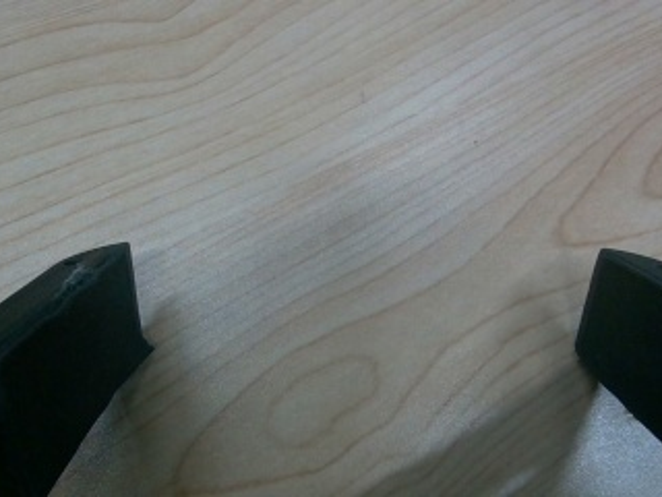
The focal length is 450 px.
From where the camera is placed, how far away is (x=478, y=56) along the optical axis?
132 mm

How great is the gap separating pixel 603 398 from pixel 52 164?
0.139 metres

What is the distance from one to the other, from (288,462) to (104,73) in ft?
0.373

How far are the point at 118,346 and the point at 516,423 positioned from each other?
77mm

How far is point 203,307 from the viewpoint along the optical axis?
3.86 inches

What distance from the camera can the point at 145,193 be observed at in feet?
0.359

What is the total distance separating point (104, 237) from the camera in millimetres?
104

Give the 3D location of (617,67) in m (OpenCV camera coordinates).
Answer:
(0.083, -0.053, 0.132)

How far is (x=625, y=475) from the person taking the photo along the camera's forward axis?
0.288 feet

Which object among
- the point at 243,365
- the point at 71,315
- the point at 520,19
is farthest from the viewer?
the point at 520,19

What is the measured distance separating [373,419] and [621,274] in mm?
52

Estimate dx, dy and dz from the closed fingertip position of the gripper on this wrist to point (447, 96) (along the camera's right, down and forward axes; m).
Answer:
(0.026, -0.050, 0.011)

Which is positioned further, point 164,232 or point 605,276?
point 164,232

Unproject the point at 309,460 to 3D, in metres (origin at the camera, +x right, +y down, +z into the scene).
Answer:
(-0.004, 0.041, 0.087)

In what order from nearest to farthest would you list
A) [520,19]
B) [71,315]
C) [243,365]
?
[71,315], [243,365], [520,19]

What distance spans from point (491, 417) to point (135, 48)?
0.134 m

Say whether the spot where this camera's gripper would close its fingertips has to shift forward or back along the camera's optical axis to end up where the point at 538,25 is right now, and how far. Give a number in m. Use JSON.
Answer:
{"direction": "forward", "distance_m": 0.024}

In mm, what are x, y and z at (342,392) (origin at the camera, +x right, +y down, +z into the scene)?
(2, 29, 92)

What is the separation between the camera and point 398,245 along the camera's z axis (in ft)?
0.347

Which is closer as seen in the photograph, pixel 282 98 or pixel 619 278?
pixel 619 278

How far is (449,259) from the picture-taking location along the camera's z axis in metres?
0.105

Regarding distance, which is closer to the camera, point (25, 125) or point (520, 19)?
point (25, 125)

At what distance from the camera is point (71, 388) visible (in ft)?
0.211

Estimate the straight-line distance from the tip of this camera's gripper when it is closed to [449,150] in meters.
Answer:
0.042

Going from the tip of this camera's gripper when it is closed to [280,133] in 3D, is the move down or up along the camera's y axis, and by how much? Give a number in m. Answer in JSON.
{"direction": "up", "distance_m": 0.038}

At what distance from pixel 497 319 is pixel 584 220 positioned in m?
0.035

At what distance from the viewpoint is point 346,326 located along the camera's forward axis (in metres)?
0.098
